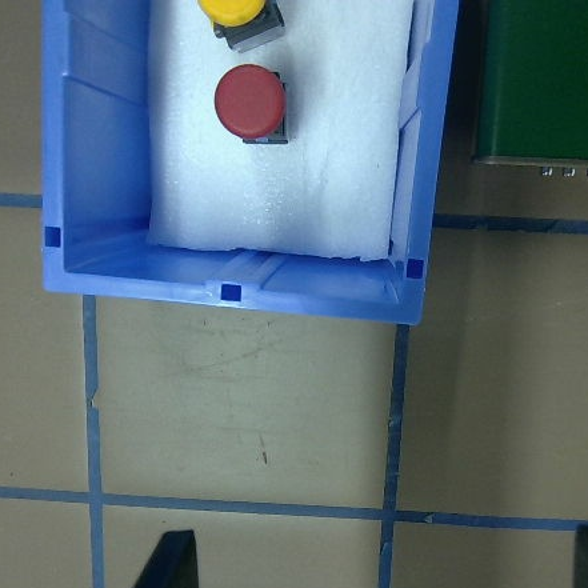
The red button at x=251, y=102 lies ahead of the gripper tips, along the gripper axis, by 7.5 inches.
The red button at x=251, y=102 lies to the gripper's left.
